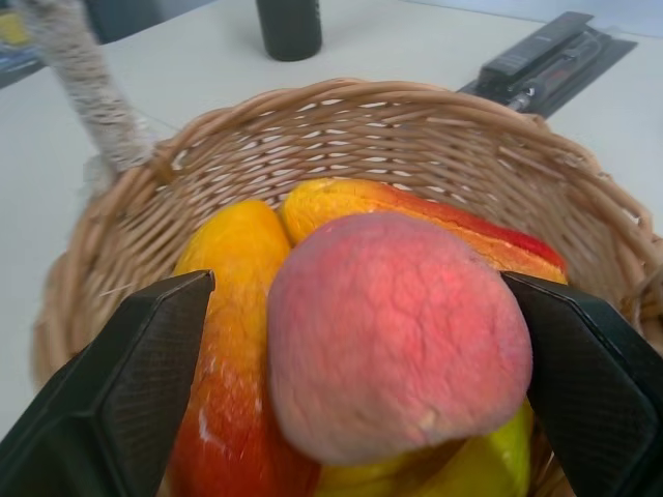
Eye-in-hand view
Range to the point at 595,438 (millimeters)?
Approximately 66 mm.
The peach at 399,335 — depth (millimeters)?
Roughly 74 mm from the viewpoint.
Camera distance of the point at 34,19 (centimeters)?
Roughly 12.3 cm from the viewpoint.
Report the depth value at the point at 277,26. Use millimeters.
Looks like 452 mm.
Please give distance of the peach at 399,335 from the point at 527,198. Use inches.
5.5 in or so.
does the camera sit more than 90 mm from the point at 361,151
yes
